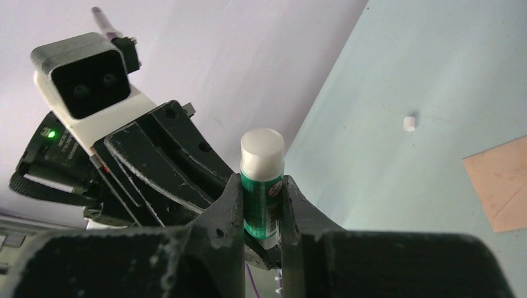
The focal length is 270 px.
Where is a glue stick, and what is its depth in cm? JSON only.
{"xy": [262, 141], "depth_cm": 10.4}
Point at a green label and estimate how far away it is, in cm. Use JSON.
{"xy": [262, 210], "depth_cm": 11.9}
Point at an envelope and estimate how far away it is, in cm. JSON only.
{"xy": [496, 167], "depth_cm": 36.5}
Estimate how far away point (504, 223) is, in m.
0.338
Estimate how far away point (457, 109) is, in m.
0.437
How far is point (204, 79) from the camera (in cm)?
69.5
